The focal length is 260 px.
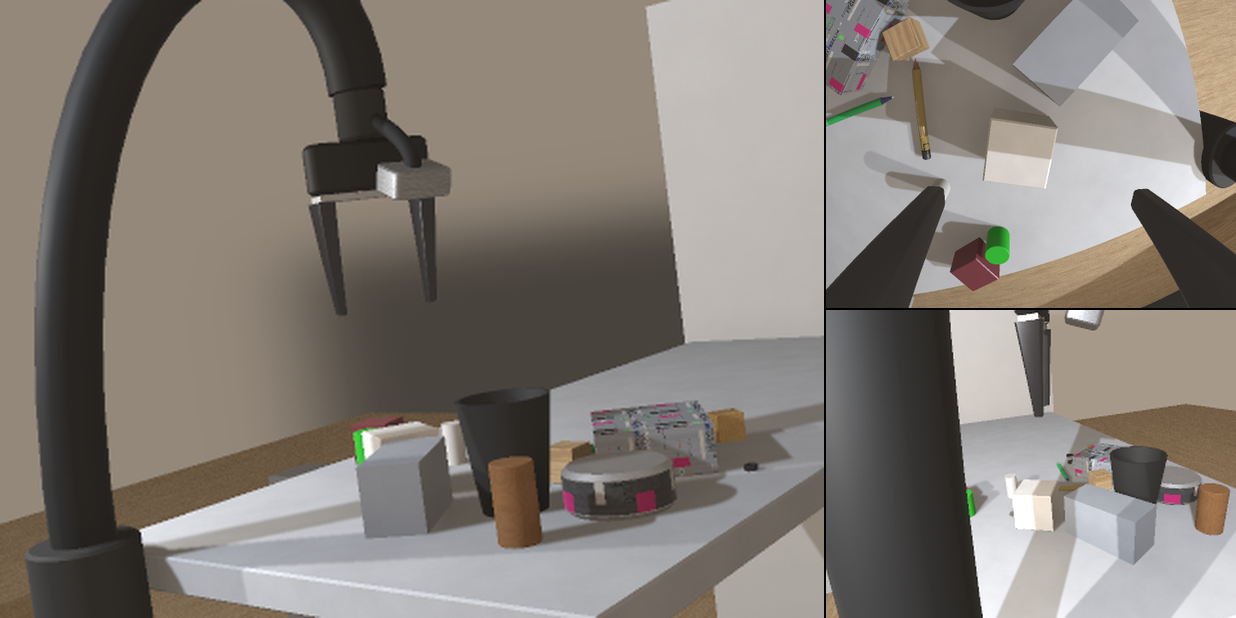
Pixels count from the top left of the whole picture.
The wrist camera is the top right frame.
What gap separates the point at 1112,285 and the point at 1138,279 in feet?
0.622

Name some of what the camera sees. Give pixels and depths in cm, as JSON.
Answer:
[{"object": "cylinder", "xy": [998, 246], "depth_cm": 26.4}, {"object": "box", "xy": [842, 39], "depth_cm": 17.8}, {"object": "pen", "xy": [921, 111], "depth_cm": 24.1}, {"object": "block", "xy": [1019, 148], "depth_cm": 21.3}, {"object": "cube", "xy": [905, 39], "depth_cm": 19.8}]

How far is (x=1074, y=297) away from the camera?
1554 millimetres

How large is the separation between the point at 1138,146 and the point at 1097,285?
1555 mm

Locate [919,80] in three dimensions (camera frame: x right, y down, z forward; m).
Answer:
(-0.108, -0.073, 0.232)

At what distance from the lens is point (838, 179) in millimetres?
266

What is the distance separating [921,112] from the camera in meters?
0.242

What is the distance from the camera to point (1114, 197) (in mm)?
300

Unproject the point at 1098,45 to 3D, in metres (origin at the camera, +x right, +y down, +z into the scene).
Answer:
(0.055, -0.085, 0.190)

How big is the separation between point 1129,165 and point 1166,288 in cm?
192.4

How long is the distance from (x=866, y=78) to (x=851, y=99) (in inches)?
1.32

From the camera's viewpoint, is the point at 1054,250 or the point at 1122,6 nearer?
the point at 1122,6

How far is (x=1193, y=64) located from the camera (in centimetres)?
112.1

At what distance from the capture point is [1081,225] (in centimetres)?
30.9

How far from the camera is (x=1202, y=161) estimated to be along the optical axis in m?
0.291

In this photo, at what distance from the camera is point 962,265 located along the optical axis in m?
0.268
